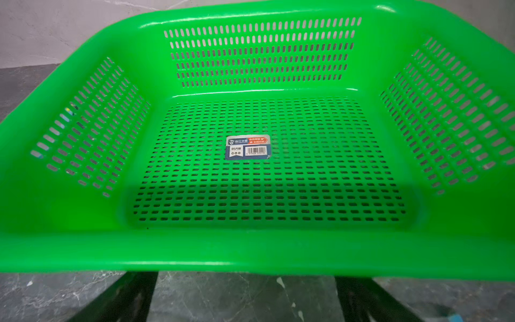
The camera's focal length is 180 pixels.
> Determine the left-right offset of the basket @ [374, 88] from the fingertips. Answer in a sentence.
The left/right displacement of the basket relative to the tool tip is 156 millimetres to the right.
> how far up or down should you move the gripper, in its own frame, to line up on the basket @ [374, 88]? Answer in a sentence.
The up/down offset of the basket @ [374, 88] from the tool axis, in the end effector's frame, is 63 millimetres up.
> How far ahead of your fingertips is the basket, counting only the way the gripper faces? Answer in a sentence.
Depth-wise, along the approach, the basket lies in front of the fingers by 177 millimetres.
